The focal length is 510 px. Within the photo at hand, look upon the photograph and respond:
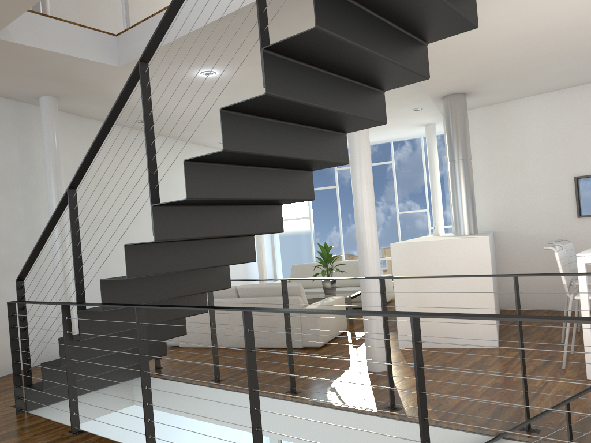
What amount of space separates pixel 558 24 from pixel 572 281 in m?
1.70

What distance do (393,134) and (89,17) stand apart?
4.48 m

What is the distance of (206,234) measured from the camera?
257cm

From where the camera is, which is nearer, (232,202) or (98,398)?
(232,202)

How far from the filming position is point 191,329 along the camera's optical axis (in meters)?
4.81

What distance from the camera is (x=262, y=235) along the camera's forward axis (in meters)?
8.37

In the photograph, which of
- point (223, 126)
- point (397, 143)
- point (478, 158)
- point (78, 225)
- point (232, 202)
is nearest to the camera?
point (223, 126)

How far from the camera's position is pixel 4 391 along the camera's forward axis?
378 cm

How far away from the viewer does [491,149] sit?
18.2 feet

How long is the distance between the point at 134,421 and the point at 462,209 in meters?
4.15

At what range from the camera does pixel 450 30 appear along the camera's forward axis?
7.50 ft

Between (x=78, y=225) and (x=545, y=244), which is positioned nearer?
(x=78, y=225)

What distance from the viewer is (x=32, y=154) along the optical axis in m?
4.75

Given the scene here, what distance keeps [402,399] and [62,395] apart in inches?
88.0

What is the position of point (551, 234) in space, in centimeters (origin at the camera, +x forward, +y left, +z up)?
(520, -260, 0)

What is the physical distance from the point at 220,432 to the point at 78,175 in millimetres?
5399

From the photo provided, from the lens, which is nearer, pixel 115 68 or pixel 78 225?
pixel 78 225

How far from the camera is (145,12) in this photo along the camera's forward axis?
3.89 metres

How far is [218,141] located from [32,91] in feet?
10.0

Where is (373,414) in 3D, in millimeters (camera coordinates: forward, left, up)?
(2725, -417, -957)

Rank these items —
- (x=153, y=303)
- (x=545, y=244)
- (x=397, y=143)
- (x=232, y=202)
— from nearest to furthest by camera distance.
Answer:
(x=232, y=202), (x=153, y=303), (x=545, y=244), (x=397, y=143)

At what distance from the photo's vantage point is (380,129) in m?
7.38

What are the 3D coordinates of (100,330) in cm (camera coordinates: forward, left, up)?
(288, 110, -54)
